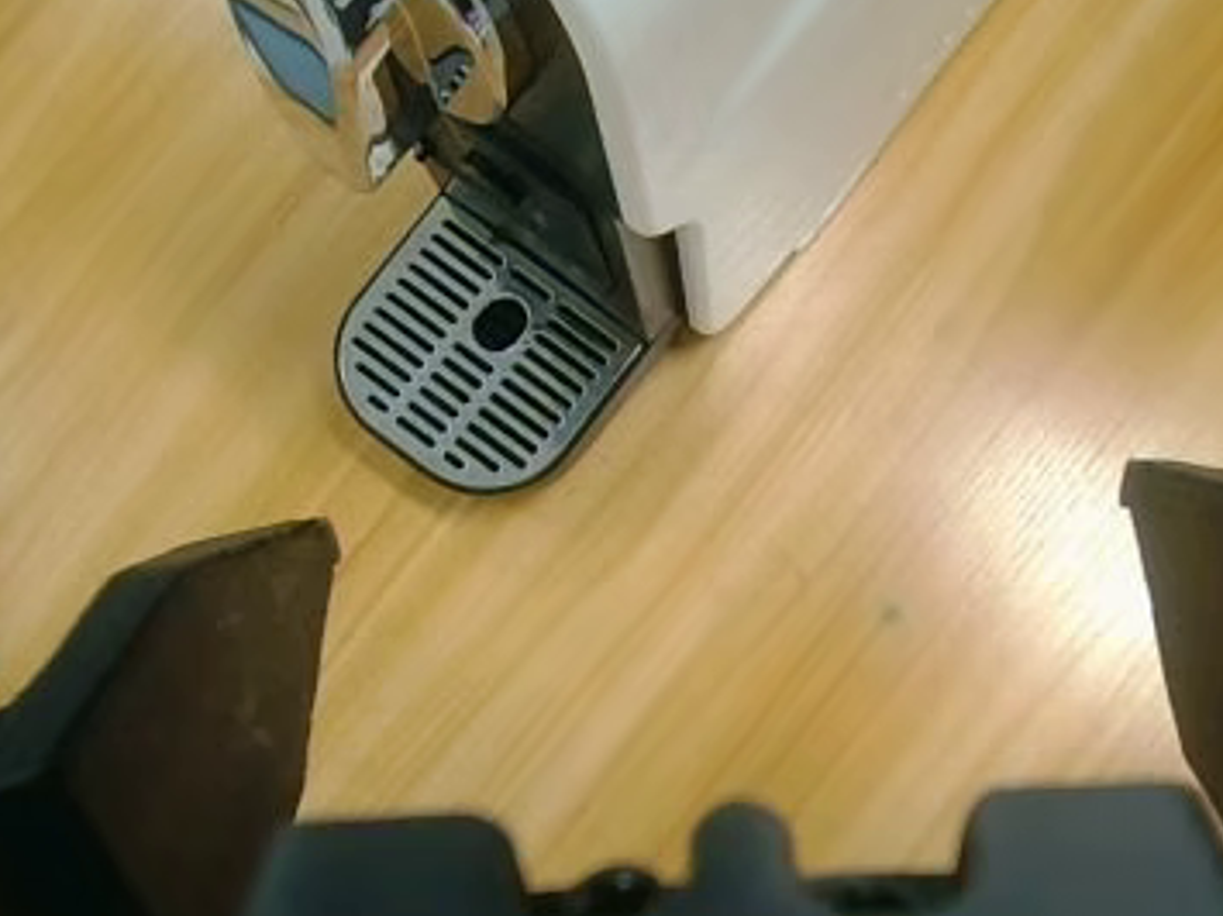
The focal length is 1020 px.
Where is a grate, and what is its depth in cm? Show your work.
Location: (480, 370)
Endpoints: (370, 283), (576, 438)
Size in pixels = sqrt((576 - 370)^2 + (438 - 283)^2) = 258 px
Physical size ≈ 8.3 cm
Depth = focal length * physical size / size in pixels = 1020 * 8.3 / 258 = 32.8 cm
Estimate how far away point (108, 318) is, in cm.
35.4
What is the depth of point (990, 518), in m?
0.346
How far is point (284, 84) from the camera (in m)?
0.198
